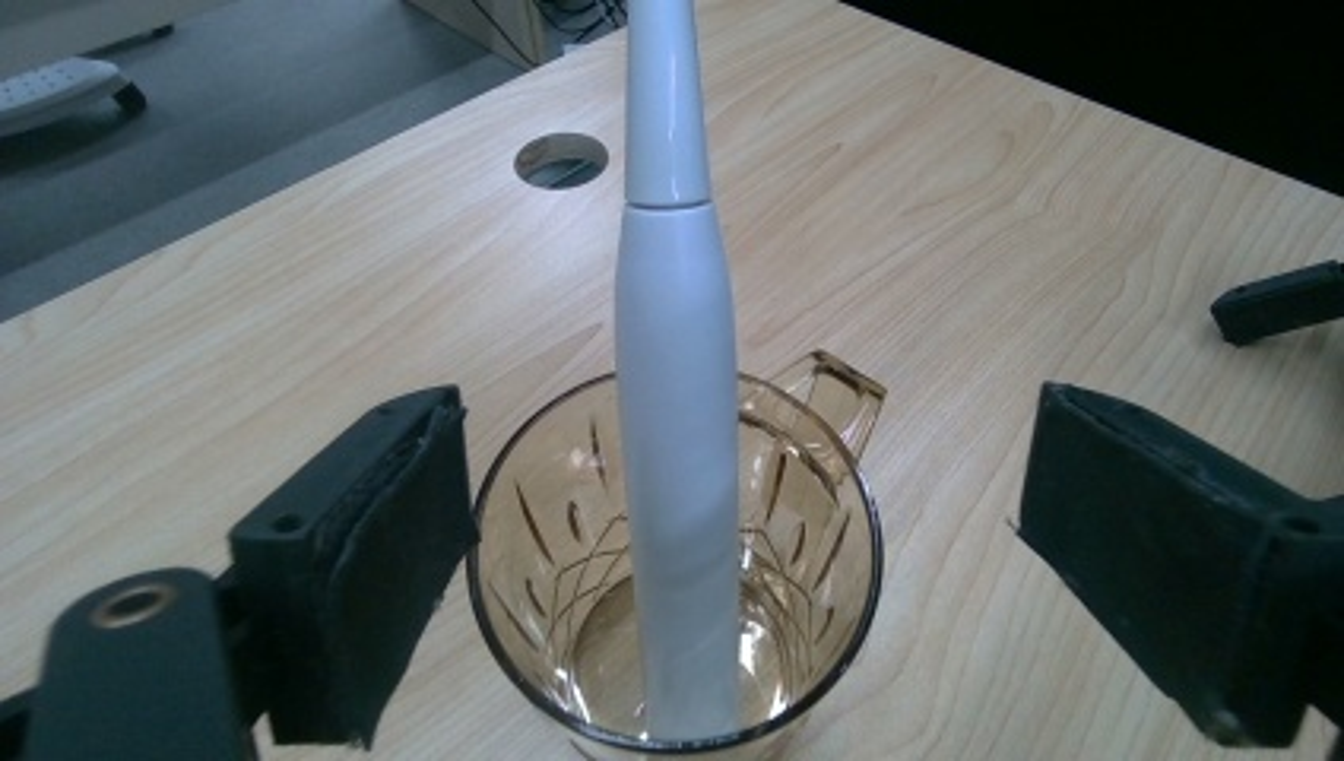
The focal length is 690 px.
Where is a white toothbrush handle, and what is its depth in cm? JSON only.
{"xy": [676, 413], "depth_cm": 13.0}
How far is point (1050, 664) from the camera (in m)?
0.206
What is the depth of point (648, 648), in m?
0.158
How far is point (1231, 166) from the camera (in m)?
0.353
